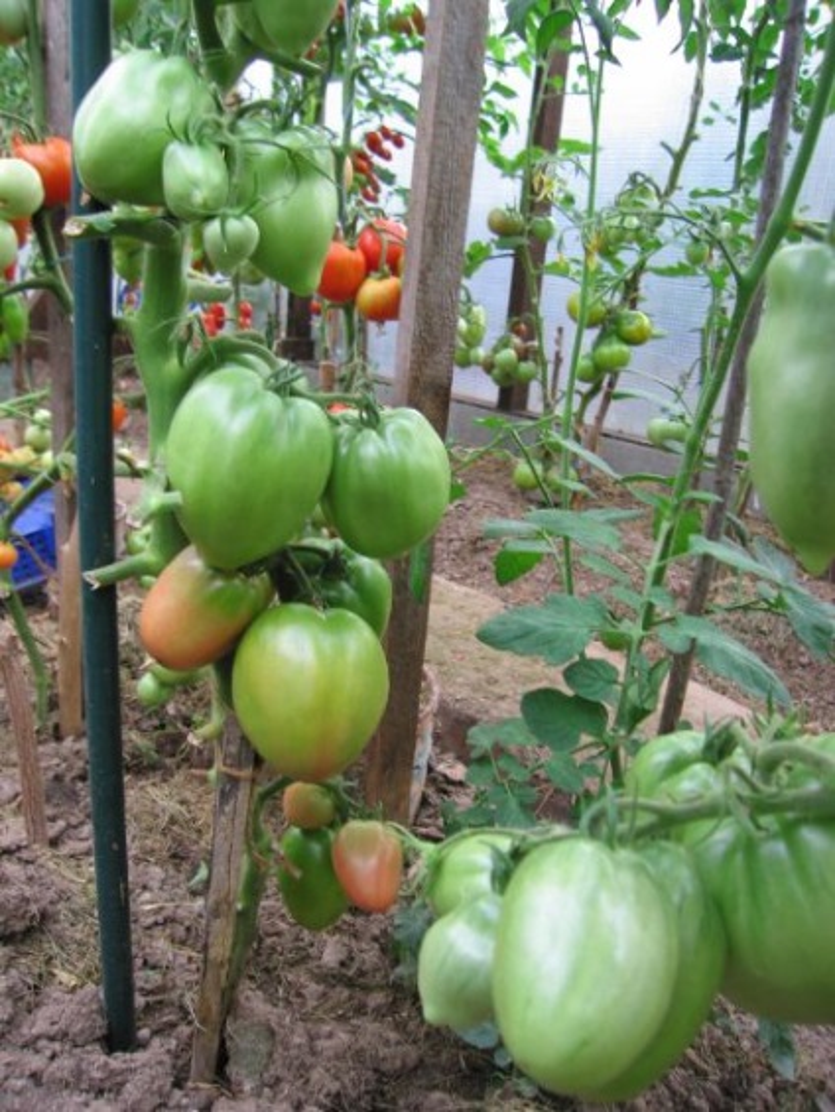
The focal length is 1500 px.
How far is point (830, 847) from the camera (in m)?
0.568
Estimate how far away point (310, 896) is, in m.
0.944
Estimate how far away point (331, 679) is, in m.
0.761
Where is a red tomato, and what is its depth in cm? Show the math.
Location: (369, 864)
Edge pixels: (357, 819), (379, 910)
Size in the image = √((379 − 357)² + (910 − 819)²) = 94 px
Physical size ≈ 5.4 cm
Distance from the camera = focal length × physical size ÷ size in the image = 1500 × 5.4 ÷ 94 = 86.2 cm
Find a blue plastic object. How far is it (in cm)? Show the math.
Location: (34, 542)
Edge pixels: (26, 589), (44, 491)
Size in the image = √((44 − 26)² + (589 − 491)²) = 100 px
Physical size ≈ 12.9 cm
Distance from the camera = focal length × physical size ÷ size in the image = 1500 × 12.9 ÷ 100 = 193.5 cm
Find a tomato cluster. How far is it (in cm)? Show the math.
Location: (333, 859)
Edge pixels: (284, 792), (375, 912)
Size in the image = √((375 − 284)² + (912 − 792)²) = 151 px
Physical size ≈ 9.3 cm
Distance from the camera = focal length × physical size ÷ size in the image = 1500 × 9.3 ÷ 151 = 92.4 cm
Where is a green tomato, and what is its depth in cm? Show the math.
Location: (583, 965)
Edge pixels: (574, 1095), (591, 841)
Size in the image = √((591 − 574)² + (1095 − 841)²) = 255 px
Physical size ≈ 9.3 cm
Distance from the camera = focal length × physical size ÷ size in the image = 1500 × 9.3 ÷ 255 = 54.7 cm
